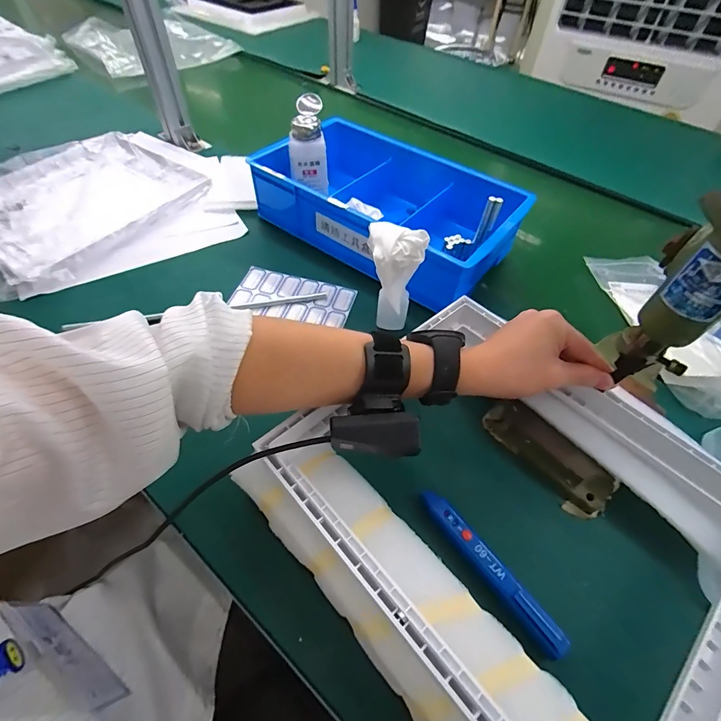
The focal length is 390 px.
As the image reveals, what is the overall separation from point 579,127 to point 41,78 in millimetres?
1347

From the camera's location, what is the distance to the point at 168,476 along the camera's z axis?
0.341 m

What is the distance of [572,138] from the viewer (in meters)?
1.118

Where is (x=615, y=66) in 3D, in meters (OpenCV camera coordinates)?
(0.641, -0.741, 0.976)

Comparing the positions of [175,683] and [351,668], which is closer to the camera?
[351,668]

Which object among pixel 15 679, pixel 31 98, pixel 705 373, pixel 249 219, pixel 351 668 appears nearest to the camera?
pixel 15 679

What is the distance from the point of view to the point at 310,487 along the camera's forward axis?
311mm

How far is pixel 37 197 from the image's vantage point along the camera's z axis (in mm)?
588

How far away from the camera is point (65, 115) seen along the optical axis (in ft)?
3.060

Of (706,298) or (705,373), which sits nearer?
(706,298)

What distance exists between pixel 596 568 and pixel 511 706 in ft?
0.475

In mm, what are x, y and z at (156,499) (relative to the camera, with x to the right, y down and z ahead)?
(-177, 121, 337)

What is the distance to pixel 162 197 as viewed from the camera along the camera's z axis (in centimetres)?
59.2

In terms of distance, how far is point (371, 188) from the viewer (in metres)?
0.610

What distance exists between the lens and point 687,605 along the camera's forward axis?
311 millimetres

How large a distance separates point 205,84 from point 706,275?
47.34 inches

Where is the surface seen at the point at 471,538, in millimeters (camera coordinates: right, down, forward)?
(91, 146, 317)

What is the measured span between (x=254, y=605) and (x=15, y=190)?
69.5 cm

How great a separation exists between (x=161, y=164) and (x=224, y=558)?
61.9 cm

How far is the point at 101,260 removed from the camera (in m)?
0.508

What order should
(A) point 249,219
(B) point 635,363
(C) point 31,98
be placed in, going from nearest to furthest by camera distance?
(B) point 635,363 < (A) point 249,219 < (C) point 31,98

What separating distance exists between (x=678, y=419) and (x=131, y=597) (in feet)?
1.957
